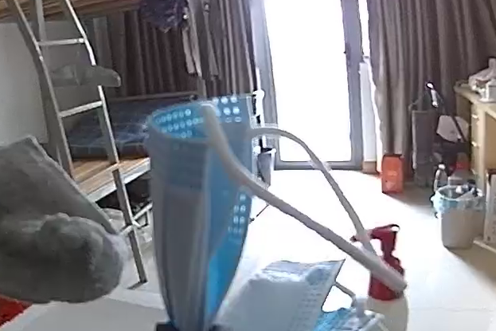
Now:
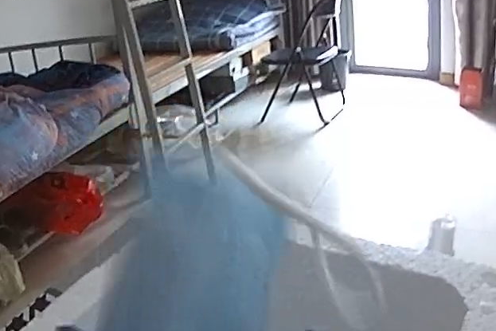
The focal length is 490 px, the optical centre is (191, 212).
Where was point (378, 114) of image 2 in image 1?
[302, 206]
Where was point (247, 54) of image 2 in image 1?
hidden
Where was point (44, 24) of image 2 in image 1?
out of view
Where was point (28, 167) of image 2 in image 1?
out of view
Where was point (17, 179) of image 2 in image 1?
out of view
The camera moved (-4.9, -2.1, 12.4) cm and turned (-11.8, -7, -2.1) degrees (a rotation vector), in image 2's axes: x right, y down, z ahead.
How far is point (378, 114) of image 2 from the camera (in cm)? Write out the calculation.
Same point in image 1: (302, 206)
Lens distortion: too large to triangulate
Depth by eye ≈ 284.2 cm
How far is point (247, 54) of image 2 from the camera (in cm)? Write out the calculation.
Same point in image 1: hidden, so can't triangulate
Depth by eye ≈ 319.2 cm
